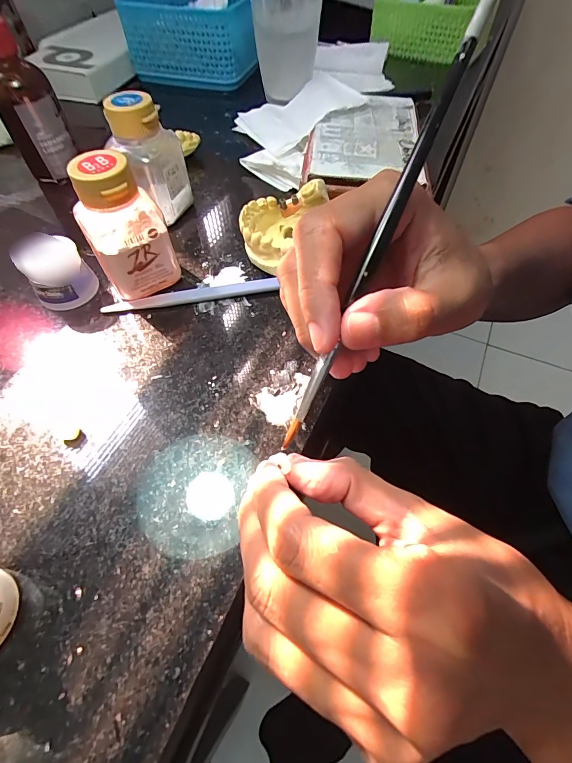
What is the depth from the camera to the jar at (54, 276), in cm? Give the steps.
Opposite edges: (31, 235), (79, 307)
Physical size across the view: about 5.2 cm
Size in pixels = sqrt((79 - 31)^2 + (307 - 235)^2) = 87 px
Focal length: about 360 px
Depth = focal length * physical size / size in pixels = 360 * 5.2 / 87 = 21.5 cm
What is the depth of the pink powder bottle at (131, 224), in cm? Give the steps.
Opposite edges: (83, 153), (159, 292)
Physical size across the view: about 9.0 cm
Size in pixels = sqrt((159 - 83)^2 + (292 - 153)^2) = 158 px
Depth = focal length * physical size / size in pixels = 360 * 9.0 / 158 = 20.5 cm
